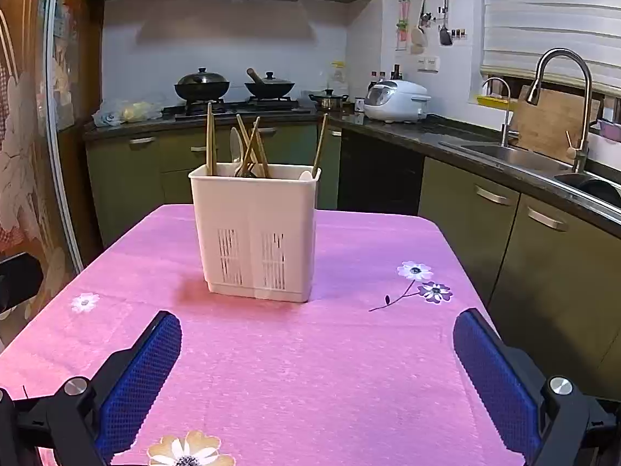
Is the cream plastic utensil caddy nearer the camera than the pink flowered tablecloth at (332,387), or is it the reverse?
pink flowered tablecloth
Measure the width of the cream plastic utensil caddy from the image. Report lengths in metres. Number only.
0.138
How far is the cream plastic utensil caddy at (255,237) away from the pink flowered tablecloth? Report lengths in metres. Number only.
0.182
